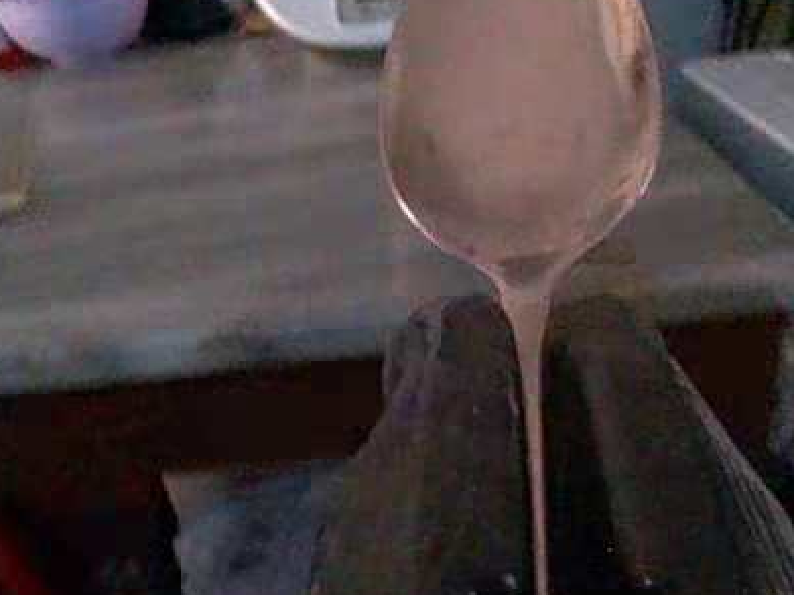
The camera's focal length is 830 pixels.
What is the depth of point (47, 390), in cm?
32.5
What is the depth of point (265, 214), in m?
0.403
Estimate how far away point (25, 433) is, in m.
0.338
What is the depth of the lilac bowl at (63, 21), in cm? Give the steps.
Actual size ≈ 12.1 cm
Endpoints: (7, 30), (145, 9)
Size in pixels = sqrt((145 - 7)^2 + (30 - 9)^2) = 140 px
Distance from the camera = focal length * actual size / size in pixels = 830 * 12.1 / 140 = 71.7 cm
